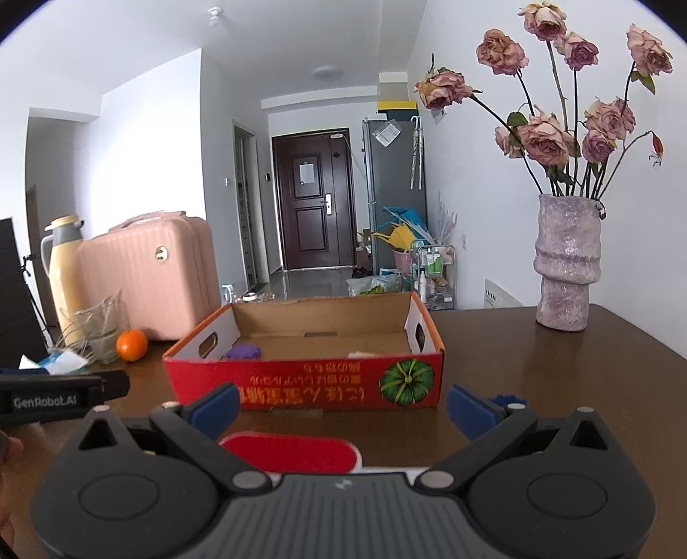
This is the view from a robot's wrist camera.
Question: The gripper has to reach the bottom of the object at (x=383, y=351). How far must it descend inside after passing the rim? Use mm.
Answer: 68

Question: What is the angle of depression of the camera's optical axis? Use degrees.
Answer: 13

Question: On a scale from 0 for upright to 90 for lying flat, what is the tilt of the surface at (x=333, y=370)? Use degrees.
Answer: 4

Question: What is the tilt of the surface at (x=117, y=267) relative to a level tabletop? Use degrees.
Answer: 88

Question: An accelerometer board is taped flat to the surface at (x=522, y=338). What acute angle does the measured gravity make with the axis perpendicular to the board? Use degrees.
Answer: 0

